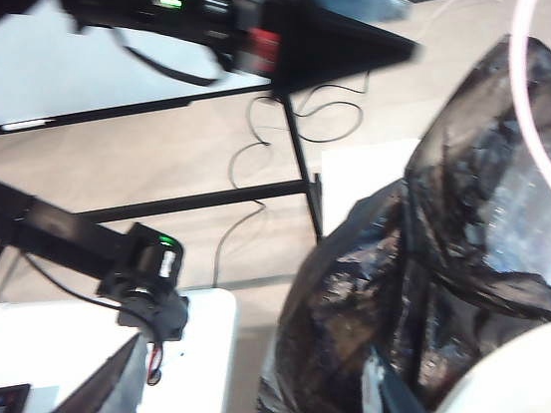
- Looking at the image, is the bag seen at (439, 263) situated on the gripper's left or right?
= right
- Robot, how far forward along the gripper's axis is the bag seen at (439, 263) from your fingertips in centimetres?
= 16.7
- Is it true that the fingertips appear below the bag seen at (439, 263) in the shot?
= yes
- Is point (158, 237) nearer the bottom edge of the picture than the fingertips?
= no
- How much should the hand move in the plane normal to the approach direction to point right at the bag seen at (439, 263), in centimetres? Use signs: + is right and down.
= 10.2, 12.9
